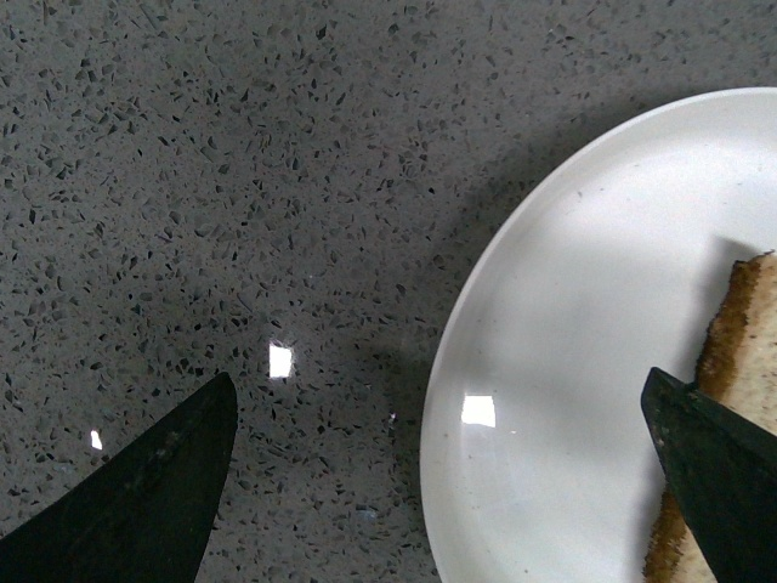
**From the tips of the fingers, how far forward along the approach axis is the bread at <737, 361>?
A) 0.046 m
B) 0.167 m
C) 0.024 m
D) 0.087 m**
C

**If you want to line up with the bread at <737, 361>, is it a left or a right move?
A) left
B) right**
B

